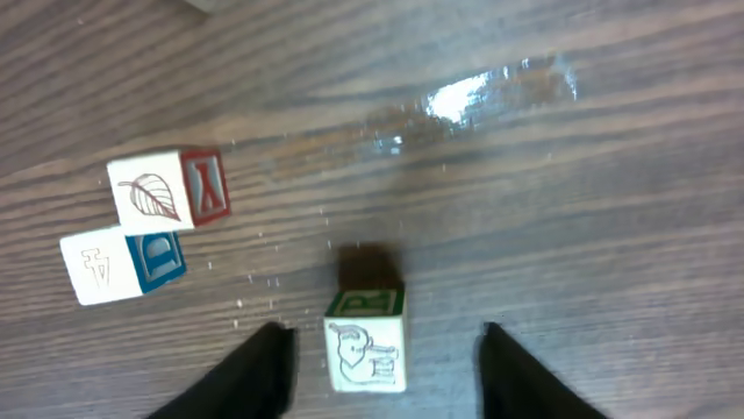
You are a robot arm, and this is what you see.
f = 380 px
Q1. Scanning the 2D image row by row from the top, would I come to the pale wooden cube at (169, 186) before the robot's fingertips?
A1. Yes.

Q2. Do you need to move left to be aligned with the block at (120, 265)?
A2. yes

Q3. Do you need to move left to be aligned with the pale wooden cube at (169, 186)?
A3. yes

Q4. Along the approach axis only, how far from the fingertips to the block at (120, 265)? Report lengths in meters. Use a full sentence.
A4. Along where the gripper points, the separation between its tips and the block at (120, 265) is 0.053m.

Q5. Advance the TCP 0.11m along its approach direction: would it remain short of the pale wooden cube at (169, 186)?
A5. no

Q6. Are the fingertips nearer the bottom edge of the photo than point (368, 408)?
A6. No.

